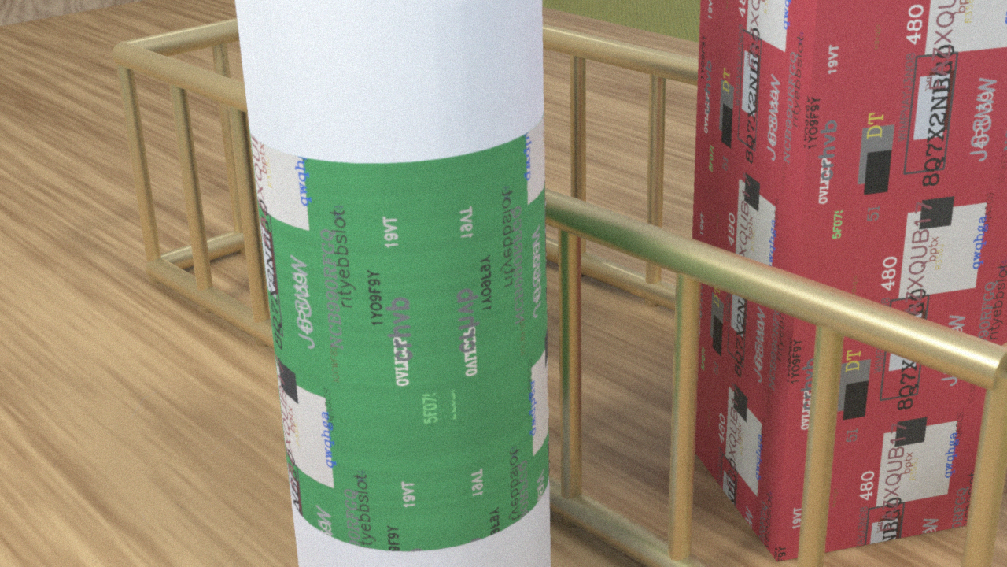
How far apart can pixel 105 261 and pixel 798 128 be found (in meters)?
0.397

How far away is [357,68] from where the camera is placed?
0.298 metres

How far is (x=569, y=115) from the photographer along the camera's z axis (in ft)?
2.737

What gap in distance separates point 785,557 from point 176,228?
1.272 ft

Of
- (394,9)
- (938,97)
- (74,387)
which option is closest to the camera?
(394,9)

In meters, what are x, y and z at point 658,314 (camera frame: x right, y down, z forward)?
(0.067, 0.013, 0.570)

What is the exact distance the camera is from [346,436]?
342mm

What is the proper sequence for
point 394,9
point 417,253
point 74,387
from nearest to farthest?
point 394,9 → point 417,253 → point 74,387

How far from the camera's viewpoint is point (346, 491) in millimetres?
350

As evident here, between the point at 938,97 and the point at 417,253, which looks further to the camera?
the point at 938,97

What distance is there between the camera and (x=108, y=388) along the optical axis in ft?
1.717

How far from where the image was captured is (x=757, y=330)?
1.311ft

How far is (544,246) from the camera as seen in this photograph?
349mm

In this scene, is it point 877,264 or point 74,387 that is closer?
point 877,264

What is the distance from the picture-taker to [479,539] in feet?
1.170

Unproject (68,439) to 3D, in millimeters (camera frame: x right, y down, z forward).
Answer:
(-162, 58, 489)

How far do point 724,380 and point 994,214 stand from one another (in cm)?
10.1

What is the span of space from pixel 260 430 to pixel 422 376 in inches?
6.98

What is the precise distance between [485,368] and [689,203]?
37.2 cm

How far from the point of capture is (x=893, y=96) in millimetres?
353

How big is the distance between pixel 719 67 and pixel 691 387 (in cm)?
10.1

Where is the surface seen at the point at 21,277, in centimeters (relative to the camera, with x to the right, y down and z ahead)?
(-22.9, -0.3, 62.6)

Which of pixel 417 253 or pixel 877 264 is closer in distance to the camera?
pixel 417 253
